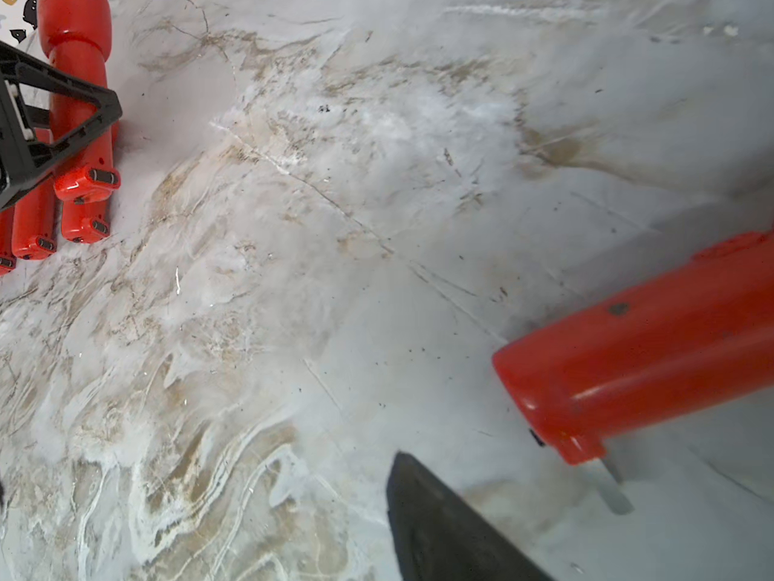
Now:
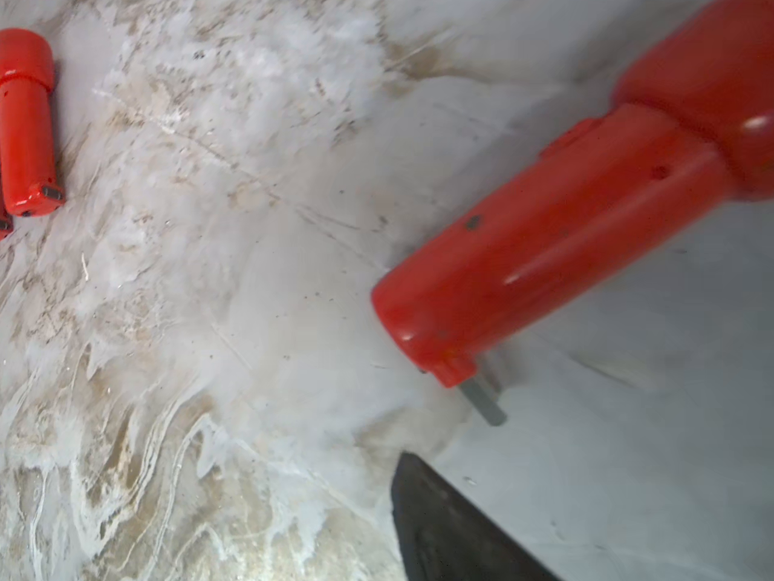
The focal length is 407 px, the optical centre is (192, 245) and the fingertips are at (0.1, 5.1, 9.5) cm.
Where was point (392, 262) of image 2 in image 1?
[512, 333]
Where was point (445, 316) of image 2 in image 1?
[577, 393]
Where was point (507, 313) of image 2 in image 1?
[644, 403]
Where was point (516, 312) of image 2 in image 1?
[653, 405]
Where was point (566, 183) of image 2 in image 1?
[731, 288]
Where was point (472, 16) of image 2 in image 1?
[619, 117]
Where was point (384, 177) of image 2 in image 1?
[509, 251]
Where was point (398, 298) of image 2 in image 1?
[527, 366]
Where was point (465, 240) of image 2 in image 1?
[609, 323]
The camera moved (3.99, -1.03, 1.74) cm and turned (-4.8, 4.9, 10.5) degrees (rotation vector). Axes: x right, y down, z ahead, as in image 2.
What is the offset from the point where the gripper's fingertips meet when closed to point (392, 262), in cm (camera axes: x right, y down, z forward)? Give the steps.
Match in image 1: (512, 333)
Lens distortion: small
With the camera's turn undone = (512, 333) rotated by (4.8, -4.9, -10.5) degrees = (464, 242)
Disparity in x = 464 - 392 = 72 px
Pixels from centre = 464 - 192 = 272 px
Depth = (focal length × move right - pixels from centre × move ahead) / disparity = (407 × 3.99 - 272 × 1.74) / 72 = (1623.93 - 473.28) / 72 = 1150.65 / 72 = 16.0 cm
Right of the camera = (x - centre x) × depth / focal length = (392 - 192) × 16.0 / 407 = 7.9 cm
Down from the camera = (y - centre y) × depth / focal length = (262 - 245) × 16.0 / 407 = 0.7 cm
Offset = (right, down, depth) - fingertips = (7.9, 0.7, 16.0) - (0.1, 5.1, 9.5) = (7.8, -4.4, 6.5) cm
Is that point where the fingertips would close? no
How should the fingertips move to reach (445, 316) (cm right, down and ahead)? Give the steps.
Match in image 1: (577, 393)
Lens distortion: small
With the camera's turn undone = (577, 393) rotated by (4.8, -4.9, -10.5) degrees = (525, 284)
Disparity in x = 525 - 445 = 80 px
Pixels from centre = 525 - 192 = 333 px
Depth = (focal length × move right - pixels from centre × move ahead) / disparity = (407 × 3.99 - 333 × 1.74) / 80 = (1623.93 - 579.42) / 80 = 1044.51 / 80 = 13.1 cm
Right of the camera ≈ 8.2 cm
Down from the camera ≈ 2.1 cm
Offset = (right, down, depth) - fingertips = (8.2, 2.1, 13.1) - (0.1, 5.1, 9.5) = (8.1, -3.0, 3.6) cm
Is that point where the fingertips would close? no
